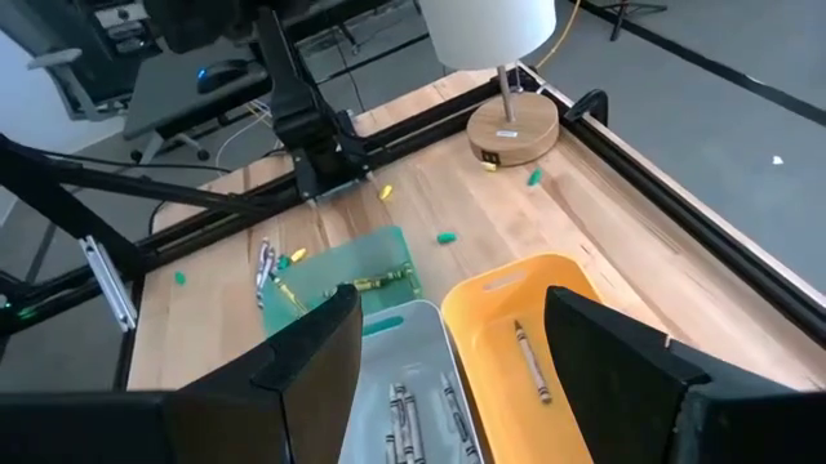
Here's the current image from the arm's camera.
Input: If I want the fingers aimed exactly at the grey tray at [405, 346], how do I shift them without going forward?
Output: 2.8 cm to the left / 22.8 cm down
Input: If I want the fingers aimed exactly at the orange tray at [532, 429], how do I shift them without going forward?
Output: 9.4 cm to the right / 25.7 cm down
Input: If I want the fingers aimed exactly at the grey-white crayon at [543, 391], how do I shift them without going forward?
Output: 10.9 cm to the right / 23.5 cm down
Input: What's the approach-axis offset to the grey-white crayon at [543, 391] from the fingertips?
Output: 23.2 cm
Input: Tell me whether the green tray at [374, 255] is left or right of the end effector.
Output: left
